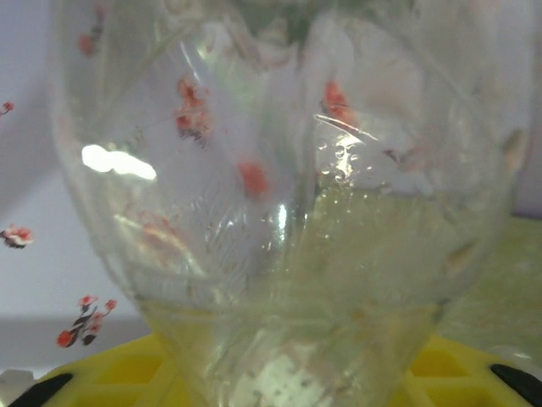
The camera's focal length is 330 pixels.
Is the distance from the camera to the surface at [24, 336] smaller than the distance from the camera to the surface at [458, 325]? no
Q: distance between the surface at [529, 327] and the surface at [44, 338]? (in inches) Round it. Number only. 30
Out of the surface at [44, 338] and the surface at [529, 327], which is closer in? surface at [529, 327]
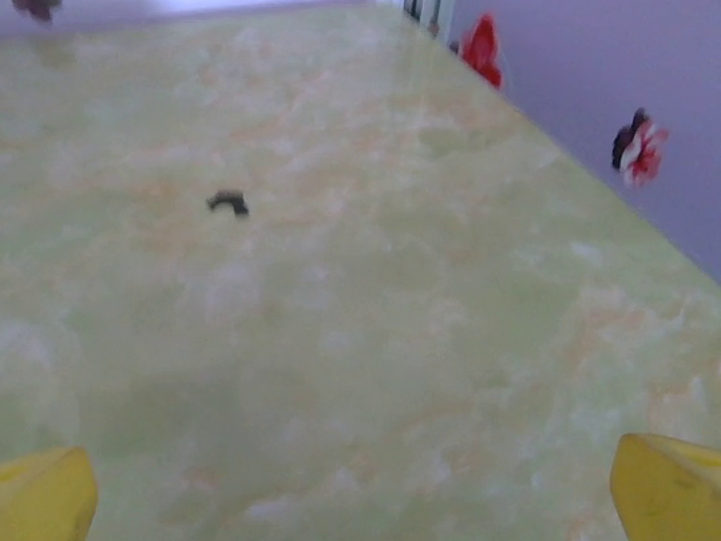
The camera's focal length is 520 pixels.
Is the distance from the camera to the surface at [96, 51] smaller than the distance from the camera to the surface at [273, 506]? no
Q: distance between the surface at [175, 184] and the surface at [169, 224]? (in inches) Round it. Number only. 1
Out of the surface at [100, 389] and the surface at [175, 184], which is closer in? surface at [100, 389]
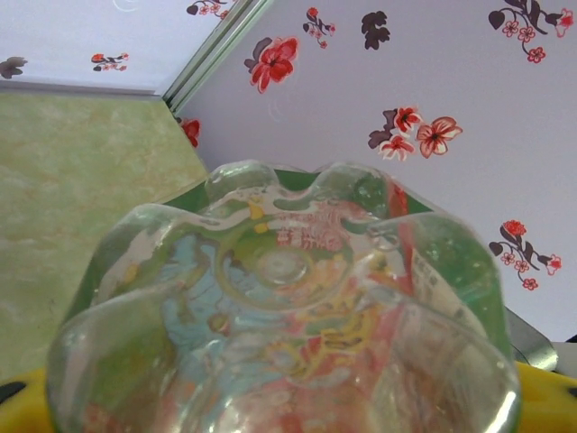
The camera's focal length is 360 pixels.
Is the distance from the camera to the surface at [406, 44] smaller than the distance from the camera to the surface at [223, 79]? yes
Q: distance between the surface at [50, 234] and the surface at [55, 198]? (in inches) Round it. Number only. 2
Out of the surface at [162, 163] and the surface at [50, 234], which is closer in? surface at [50, 234]
